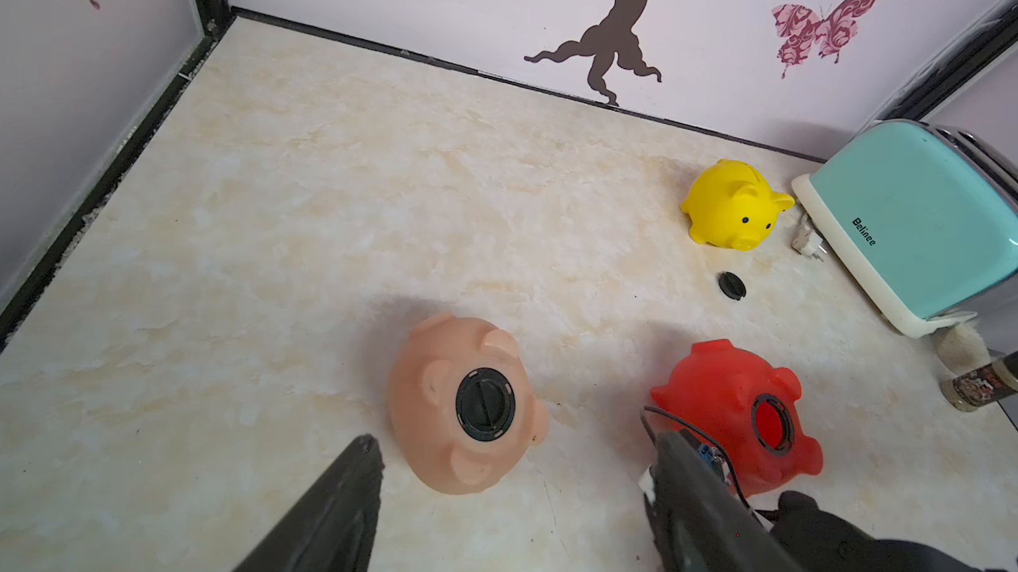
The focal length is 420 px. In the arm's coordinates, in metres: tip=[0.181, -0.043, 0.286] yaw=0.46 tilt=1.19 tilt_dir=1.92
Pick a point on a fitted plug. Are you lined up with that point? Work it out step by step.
Fitted plug: at (485, 405)
Where the gripper would land if it went straight down: (409, 556)
Gap right in the image ≈ 0.033 m
Gap up in the image ≈ 0.073 m
Image right, in the arm's axes = (cos(yaw), sin(yaw)) = (cos(0.46), sin(0.46)) = (0.896, 0.444)
Image up, in the arm's axes = (-sin(yaw), cos(yaw)) = (-0.444, 0.896)
Move = gap right × image right + gap up × image up = 0.033 × (0.896, 0.444) + 0.073 × (-0.444, 0.896) = (-0.003, 0.080) m
Target = tip + move = (0.181, -0.043) + (-0.003, 0.080) = (0.178, 0.037) m
Distance to move = √((-0.003)² + 0.080²) = 0.080 m
Lined up (within 0.02 m)? 0.080 ≥ 0.02, so no
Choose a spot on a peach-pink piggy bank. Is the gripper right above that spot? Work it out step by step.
Peach-pink piggy bank: at (427, 381)
Where the gripper would land if it went straight down: (409, 556)
Gap right in the image ≈ -0.009 m (measured in the arm's xy plane; from this camera angle, the point appears right of the landing spot)
Gap up in the image ≈ 0.077 m
Image right, in the arm's axes = (cos(yaw), sin(yaw)) = (cos(0.46), sin(0.46)) = (0.896, 0.444)
Image up, in the arm's axes = (-sin(yaw), cos(yaw)) = (-0.444, 0.896)
Move = gap right × image right + gap up × image up = -0.009 × (0.896, 0.444) + 0.077 × (-0.444, 0.896) = (-0.042, 0.065) m
Target = tip + move = (0.181, -0.043) + (-0.042, 0.065) = (0.139, 0.022) m
Distance to move = √((-0.042)² + 0.065²) = 0.077 m
Lined up (within 0.02 m)? 0.077 ≥ 0.02, so no
